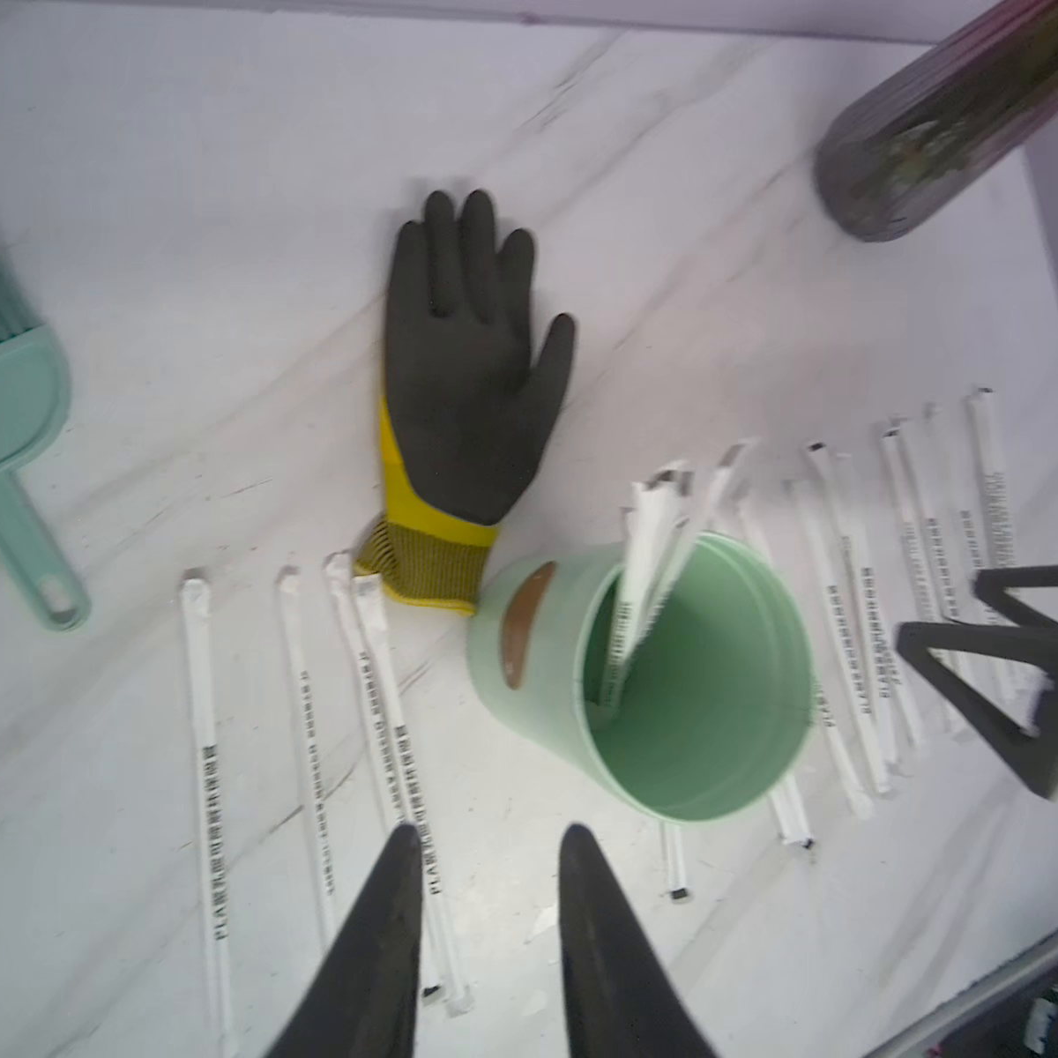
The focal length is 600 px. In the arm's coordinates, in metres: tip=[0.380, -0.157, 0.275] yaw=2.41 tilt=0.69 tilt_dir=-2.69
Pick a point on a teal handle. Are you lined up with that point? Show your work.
Teal handle: at (3, 512)
Going straight down, the gripper lands at: (367, 693)
Gap right in the picture: about -0.178 m
Gap up in the picture: about 0.087 m
Picture right, in the arm's axes = (cos(yaw), sin(yaw)) = (cos(2.41), sin(2.41)) = (-0.744, 0.668)
Picture up, in the arm's axes = (-sin(yaw), cos(yaw)) = (-0.668, -0.744)
Move = gap right * picture right + gap up * picture up = -0.178 * (-0.744, 0.668) + 0.087 * (-0.668, -0.744) = (0.074, -0.184) m
Target = tip + move = (0.380, -0.157) + (0.074, -0.184) = (0.454, -0.341) m
Length of the move = sqrt(0.074^2 + (-0.184)^2) = 0.198 m
Lined up (within 0.02 m)? 0.198 >= 0.02, so no
